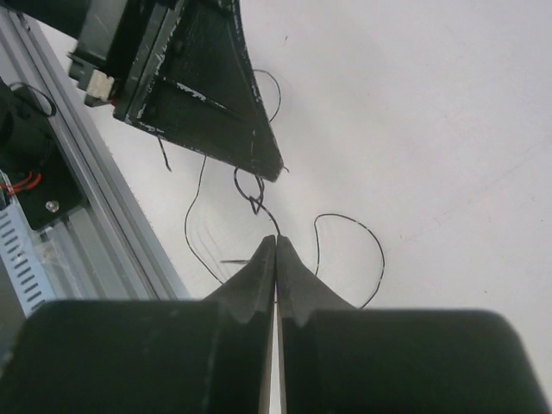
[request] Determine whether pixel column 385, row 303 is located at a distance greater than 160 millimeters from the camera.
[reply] Yes
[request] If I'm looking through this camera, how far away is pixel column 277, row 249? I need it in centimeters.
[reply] 12.8 centimeters
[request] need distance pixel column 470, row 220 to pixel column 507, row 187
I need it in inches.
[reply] 2.4 inches
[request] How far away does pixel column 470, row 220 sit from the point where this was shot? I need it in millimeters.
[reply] 369 millimeters
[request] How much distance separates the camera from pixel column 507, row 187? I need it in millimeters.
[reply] 377 millimeters
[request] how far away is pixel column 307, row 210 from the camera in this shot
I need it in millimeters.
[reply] 383 millimeters
